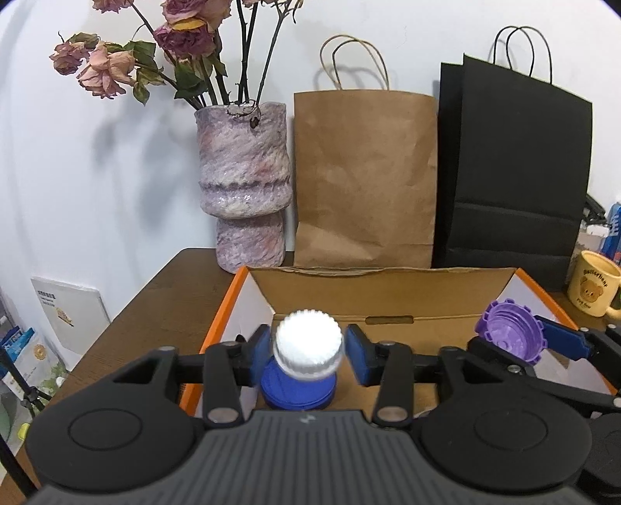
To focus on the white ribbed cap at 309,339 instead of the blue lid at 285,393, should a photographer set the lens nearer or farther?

nearer

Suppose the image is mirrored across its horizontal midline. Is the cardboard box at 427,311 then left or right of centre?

right

